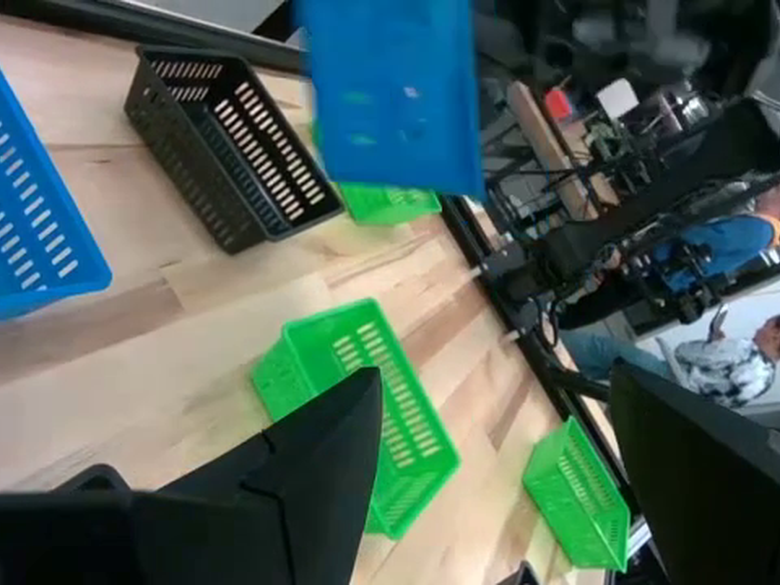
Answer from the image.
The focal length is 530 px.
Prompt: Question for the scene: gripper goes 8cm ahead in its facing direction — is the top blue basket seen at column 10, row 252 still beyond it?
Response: Yes

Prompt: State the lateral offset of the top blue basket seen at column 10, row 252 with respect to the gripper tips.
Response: Left by 231mm

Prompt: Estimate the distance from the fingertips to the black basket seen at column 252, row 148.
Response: 415mm

